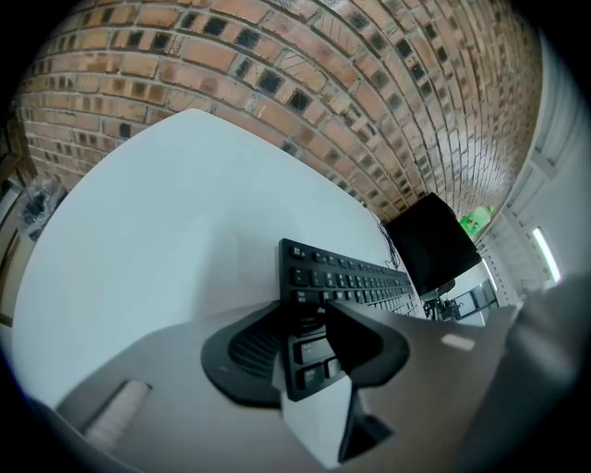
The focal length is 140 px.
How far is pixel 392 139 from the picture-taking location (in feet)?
1.107

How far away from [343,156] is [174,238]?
445mm

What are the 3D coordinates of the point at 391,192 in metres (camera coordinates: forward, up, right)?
(0.530, 0.185, 0.404)

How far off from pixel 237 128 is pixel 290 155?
0.152m

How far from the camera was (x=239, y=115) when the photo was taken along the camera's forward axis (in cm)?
25.0

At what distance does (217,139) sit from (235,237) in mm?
199

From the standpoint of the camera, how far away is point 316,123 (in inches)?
11.54

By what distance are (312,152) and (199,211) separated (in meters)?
0.347

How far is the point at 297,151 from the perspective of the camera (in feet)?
1.156

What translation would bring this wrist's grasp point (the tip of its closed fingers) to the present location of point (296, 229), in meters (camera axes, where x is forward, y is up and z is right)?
(0.089, 0.061, -0.010)

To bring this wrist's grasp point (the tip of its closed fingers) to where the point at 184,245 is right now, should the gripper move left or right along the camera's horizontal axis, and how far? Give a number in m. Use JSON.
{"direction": "left", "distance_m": 0.102}

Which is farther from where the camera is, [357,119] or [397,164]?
[397,164]

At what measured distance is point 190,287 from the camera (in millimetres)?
84

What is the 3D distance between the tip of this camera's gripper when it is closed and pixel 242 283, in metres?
0.058

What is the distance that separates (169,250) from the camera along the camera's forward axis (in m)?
0.086

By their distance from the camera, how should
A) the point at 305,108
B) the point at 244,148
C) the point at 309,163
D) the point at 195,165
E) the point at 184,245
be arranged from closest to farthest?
the point at 184,245, the point at 195,165, the point at 244,148, the point at 305,108, the point at 309,163

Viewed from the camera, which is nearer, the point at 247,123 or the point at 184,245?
the point at 184,245

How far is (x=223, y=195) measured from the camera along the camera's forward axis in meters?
0.150

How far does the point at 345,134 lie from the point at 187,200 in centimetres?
39.8

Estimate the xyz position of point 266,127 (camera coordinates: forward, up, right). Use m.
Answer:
(0.287, 0.261, -0.078)

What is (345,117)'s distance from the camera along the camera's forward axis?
0.936ft

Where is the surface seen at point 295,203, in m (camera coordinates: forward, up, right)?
(0.236, 0.054, -0.004)

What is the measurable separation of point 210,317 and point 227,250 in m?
0.059

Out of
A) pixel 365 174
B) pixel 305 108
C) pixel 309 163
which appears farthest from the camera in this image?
pixel 365 174

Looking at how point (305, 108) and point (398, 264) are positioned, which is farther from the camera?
point (398, 264)

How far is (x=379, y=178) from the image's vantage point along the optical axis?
463 millimetres

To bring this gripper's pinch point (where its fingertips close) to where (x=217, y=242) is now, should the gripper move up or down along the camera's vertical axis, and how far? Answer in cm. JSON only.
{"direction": "up", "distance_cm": 4.6}
